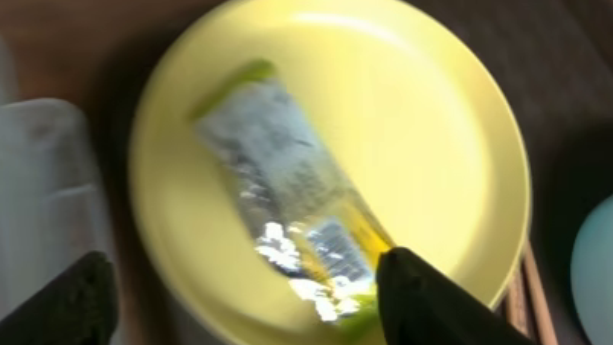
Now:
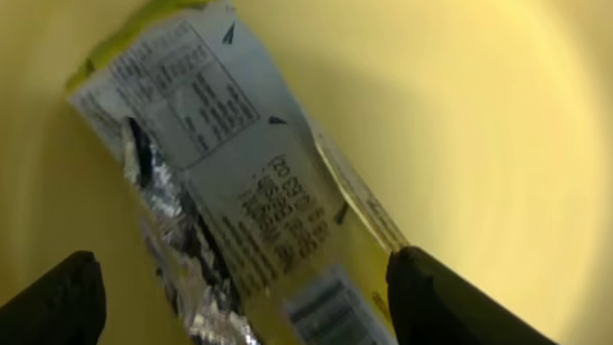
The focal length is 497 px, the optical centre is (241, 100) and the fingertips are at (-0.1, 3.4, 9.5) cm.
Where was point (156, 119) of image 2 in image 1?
[242, 139]
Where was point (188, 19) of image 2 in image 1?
[254, 86]
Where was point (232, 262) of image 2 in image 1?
[281, 210]
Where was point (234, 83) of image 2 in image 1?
[281, 123]
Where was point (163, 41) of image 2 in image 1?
[243, 99]
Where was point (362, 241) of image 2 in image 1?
[347, 206]
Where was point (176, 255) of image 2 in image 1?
[253, 207]
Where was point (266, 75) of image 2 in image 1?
[296, 118]
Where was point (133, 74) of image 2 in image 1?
[229, 116]
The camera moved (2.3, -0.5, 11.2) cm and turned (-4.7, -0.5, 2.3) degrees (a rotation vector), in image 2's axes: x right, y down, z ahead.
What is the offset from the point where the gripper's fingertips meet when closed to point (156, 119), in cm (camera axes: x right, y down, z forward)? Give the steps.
Match in image 1: (242, 139)
Lens distortion: small
With the camera's turn undone = (242, 139) rotated by (4.7, 0.5, -2.3) degrees = (247, 98)
Shift in x = 247 - 156 = 91 px
Pixels from centre = 247 - 241 = 6 px
Depth = (focal length * move right - pixels from centre * move ahead) / shift = (497 * 2.3 - 6 * 11.2) / 91 = (1143.1 - 67.2) / 91 = 1075.9 / 91 = 11.8 cm
Right of the camera = (x - centre x) * depth / focal length = (156 - 241) * 11.8 / 497 = -2.0 cm
Down from the camera = (y - centre y) * depth / focal length = (119 - 100) * 11.8 / 497 = 0.5 cm
From the fingertips = (right, down, depth) - fingertips = (-2.0, 0.5, 11.8) - (-0.1, 3.4, 9.5) = (-1.9, -2.9, 2.3) cm
If I closed now, would that point be between the fingertips? no
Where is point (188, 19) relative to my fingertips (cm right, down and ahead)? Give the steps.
Match in image 1: (254, 86)
Lens distortion: small
With the camera's turn undone = (254, 86) rotated by (4.7, 0.5, -2.3) degrees = (257, 44)
Shift in x = 257 - 188 = 69 px
Pixels from centre = 257 - 241 = 16 px
Depth = (focal length * move right - pixels from centre * move ahead) / shift = (497 * 2.3 - 16 * 11.2) / 69 = (1143.1 - 179.2) / 69 = 963.9 / 69 = 14.0 cm
Right of the camera = (x - centre x) * depth / focal length = (188 - 241) * 14.0 / 497 = -1.5 cm
Down from the camera = (y - centre y) * depth / focal length = (19 - 100) * 14.0 / 497 = -2.3 cm
From the fingertips = (right, down, depth) - fingertips = (-1.5, -2.3, 14.0) - (-0.1, 3.4, 9.5) = (-1.4, -5.7, 4.5) cm
If I closed now, would that point be between the fingertips? no
